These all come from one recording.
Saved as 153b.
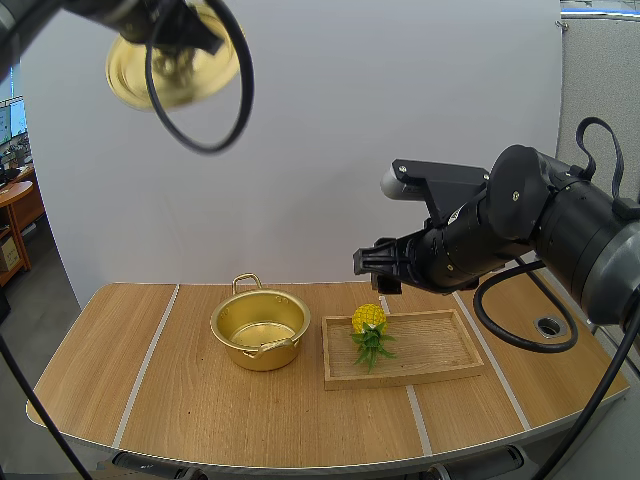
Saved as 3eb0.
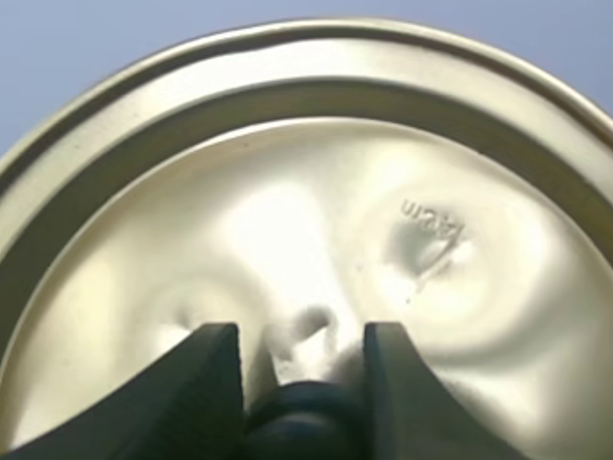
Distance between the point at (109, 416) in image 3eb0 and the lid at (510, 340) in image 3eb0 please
around 80 mm
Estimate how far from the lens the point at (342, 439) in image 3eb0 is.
around 115 mm
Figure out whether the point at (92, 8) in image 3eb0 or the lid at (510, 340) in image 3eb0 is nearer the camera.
the lid at (510, 340) in image 3eb0
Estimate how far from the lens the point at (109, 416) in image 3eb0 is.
around 93 mm
